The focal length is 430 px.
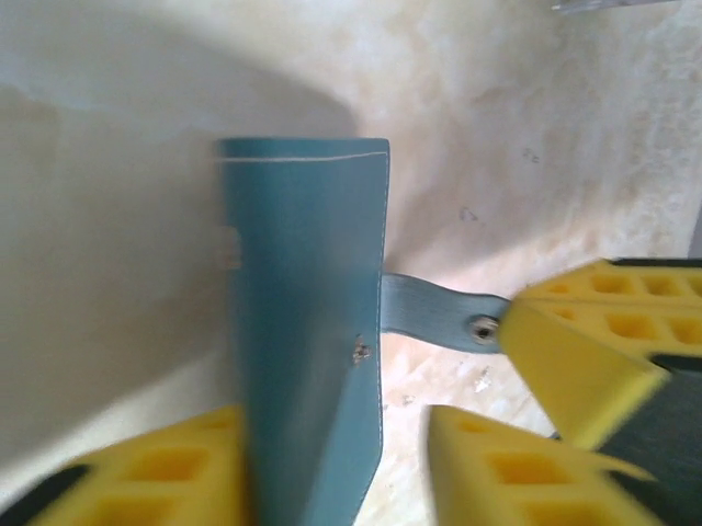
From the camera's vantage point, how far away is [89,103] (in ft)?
0.27

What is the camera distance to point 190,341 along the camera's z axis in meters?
0.11

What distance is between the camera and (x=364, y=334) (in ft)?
0.40

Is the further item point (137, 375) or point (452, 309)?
point (452, 309)

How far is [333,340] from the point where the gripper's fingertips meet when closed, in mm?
18

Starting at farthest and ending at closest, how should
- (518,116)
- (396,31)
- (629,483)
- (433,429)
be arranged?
(518,116), (396,31), (433,429), (629,483)

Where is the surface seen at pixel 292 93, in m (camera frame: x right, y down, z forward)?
(-0.013, -0.045, 0.111)

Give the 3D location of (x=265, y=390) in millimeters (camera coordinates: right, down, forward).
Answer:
(-13, 21, 74)

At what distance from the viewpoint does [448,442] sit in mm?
74

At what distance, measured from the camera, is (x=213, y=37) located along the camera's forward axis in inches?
3.71

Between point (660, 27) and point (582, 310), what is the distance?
0.27 meters

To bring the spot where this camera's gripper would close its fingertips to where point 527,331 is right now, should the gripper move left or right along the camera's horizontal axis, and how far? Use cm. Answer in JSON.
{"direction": "right", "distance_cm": 4.9}

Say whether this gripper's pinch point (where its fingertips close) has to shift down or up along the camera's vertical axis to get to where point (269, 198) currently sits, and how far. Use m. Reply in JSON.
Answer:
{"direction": "up", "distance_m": 0.045}

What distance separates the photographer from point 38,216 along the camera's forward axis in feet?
0.27

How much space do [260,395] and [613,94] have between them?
0.28 meters

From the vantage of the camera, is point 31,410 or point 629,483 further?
point 31,410

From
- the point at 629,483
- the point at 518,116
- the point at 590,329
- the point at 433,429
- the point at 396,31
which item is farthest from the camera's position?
the point at 518,116

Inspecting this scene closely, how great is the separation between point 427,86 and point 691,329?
0.10m

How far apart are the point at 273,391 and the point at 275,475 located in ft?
0.05

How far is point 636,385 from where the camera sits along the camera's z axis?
0.10 meters

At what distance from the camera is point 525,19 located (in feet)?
0.56

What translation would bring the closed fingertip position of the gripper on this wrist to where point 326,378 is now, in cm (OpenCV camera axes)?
(-0.5, -1.0, -0.2)

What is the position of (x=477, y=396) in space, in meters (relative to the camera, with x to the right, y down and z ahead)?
(0.070, 0.068, 0.225)

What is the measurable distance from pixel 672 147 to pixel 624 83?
15.1cm

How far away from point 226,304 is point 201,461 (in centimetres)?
4.9

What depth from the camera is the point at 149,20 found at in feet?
0.28

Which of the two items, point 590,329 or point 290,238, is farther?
point 590,329
